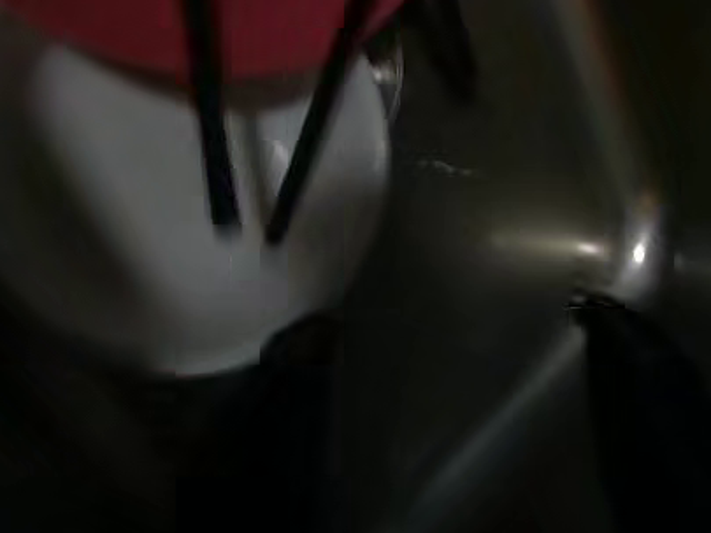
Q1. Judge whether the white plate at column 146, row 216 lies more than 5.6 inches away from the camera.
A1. yes

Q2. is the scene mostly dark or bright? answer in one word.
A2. dark

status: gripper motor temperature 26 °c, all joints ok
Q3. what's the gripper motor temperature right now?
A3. 26 °c

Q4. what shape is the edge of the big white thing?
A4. its edge is curved and looks round.

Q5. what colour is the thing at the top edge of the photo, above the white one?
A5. it's red.

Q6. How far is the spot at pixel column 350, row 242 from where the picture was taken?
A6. It's about 11.0 inches away.

